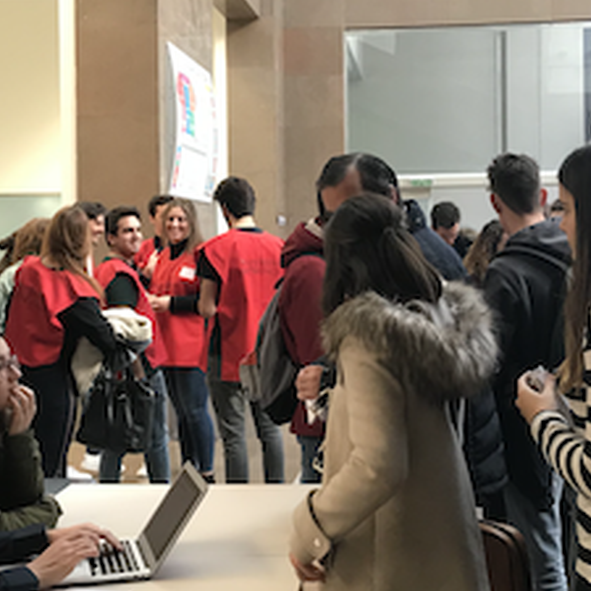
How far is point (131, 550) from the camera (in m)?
2.57
